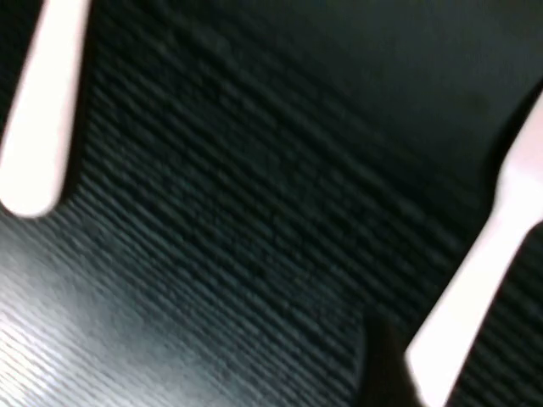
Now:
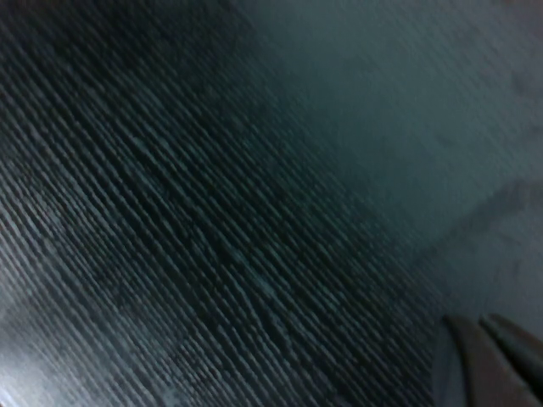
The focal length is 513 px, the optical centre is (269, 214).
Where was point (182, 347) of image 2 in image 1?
out of view
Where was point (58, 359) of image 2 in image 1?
out of view
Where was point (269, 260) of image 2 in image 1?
out of view
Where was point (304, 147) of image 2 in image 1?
out of view
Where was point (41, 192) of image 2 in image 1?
out of view
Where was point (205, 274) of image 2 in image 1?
out of view
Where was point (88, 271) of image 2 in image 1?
out of view
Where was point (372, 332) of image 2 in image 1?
on the gripper
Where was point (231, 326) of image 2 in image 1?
out of view
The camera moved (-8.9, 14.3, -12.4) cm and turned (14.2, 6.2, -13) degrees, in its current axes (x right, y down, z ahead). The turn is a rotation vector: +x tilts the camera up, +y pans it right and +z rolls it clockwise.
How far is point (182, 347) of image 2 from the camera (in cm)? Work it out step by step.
In image 1: out of view, so can't triangulate
Depth: about 26.1 cm
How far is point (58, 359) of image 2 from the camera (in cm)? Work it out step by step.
In image 1: out of view, so can't triangulate
Depth: about 25.7 cm
